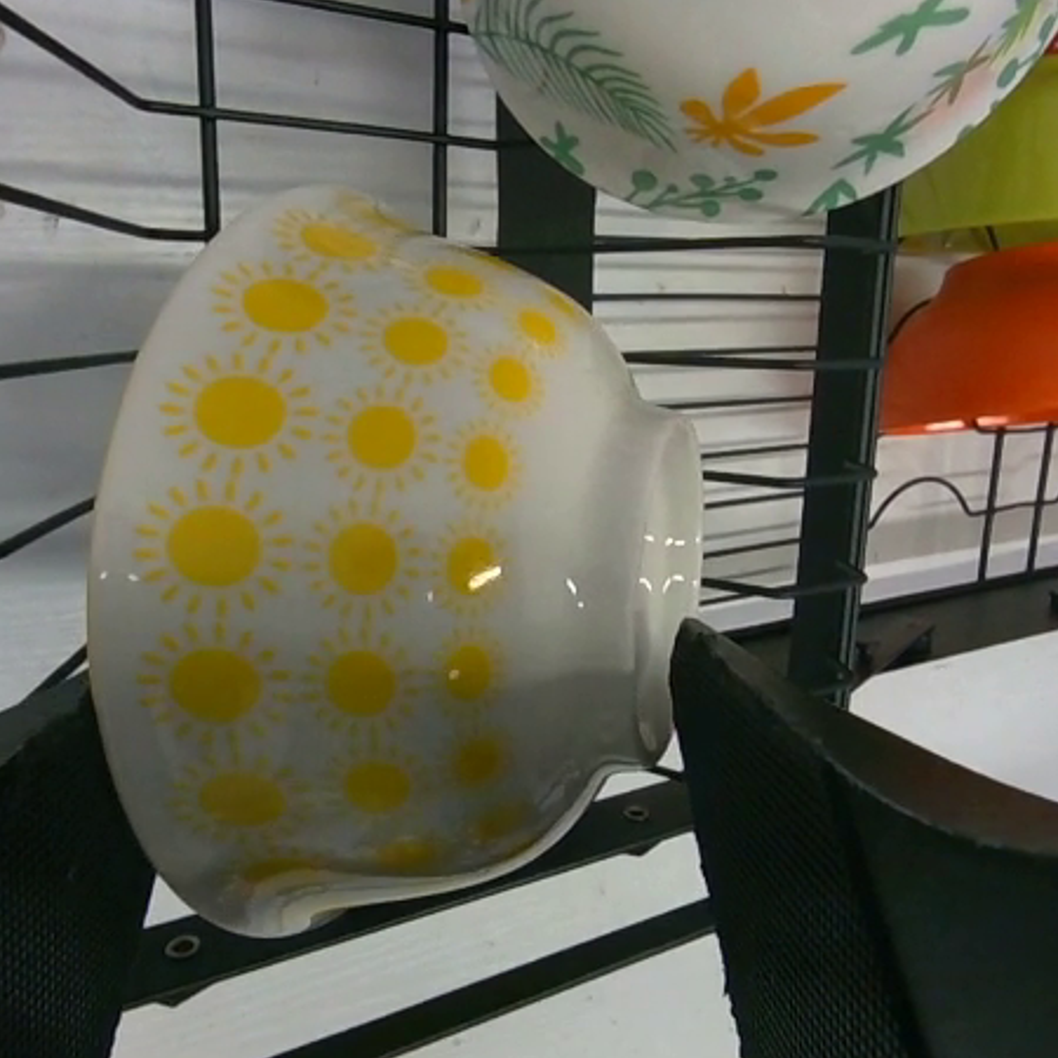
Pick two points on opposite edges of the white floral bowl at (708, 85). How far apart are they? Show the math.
Actual size ≈ 9.6 cm
Edges: (497, 88), (1012, 88)
Apparent size = 1012 - 497 = 515 px
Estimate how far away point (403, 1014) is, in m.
0.137
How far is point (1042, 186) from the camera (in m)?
0.264
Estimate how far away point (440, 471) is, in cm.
10.8
